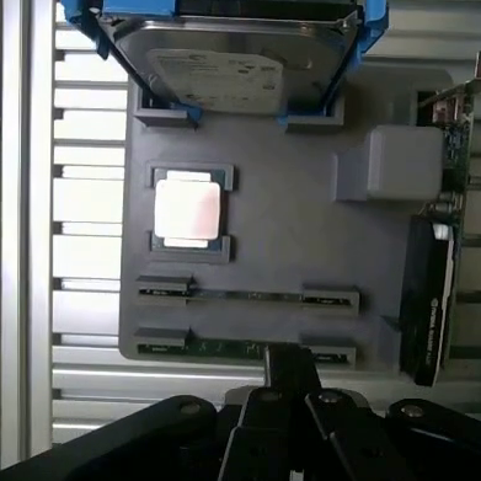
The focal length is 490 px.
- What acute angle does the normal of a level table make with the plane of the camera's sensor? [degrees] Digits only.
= 85
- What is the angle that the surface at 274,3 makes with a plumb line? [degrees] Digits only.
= 87
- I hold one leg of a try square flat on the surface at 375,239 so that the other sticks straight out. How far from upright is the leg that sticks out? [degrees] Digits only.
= 1
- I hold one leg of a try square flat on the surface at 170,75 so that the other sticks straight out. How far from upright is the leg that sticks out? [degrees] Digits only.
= 89
